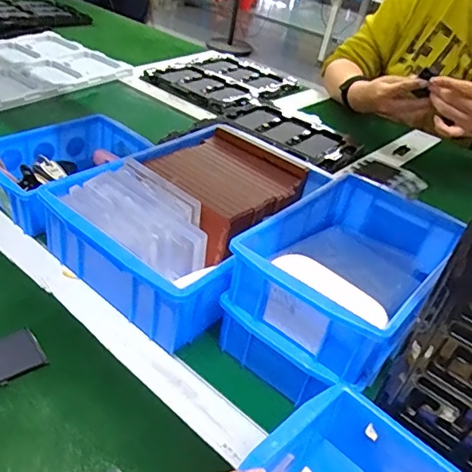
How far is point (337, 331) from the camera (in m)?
0.399
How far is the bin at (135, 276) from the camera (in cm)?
54.6
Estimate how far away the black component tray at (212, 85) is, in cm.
100.6
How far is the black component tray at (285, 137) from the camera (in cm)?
81.7
